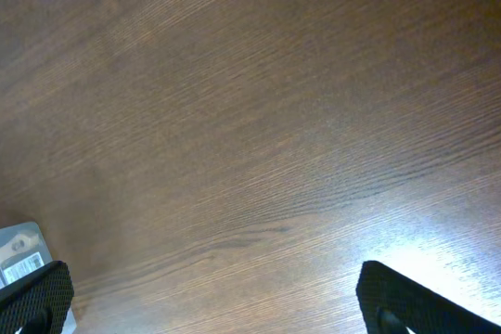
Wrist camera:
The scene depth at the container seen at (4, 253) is 33 cm.
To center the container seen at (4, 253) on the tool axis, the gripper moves 23 cm to the left and 16 cm down.
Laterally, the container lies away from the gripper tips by 23 cm to the left.
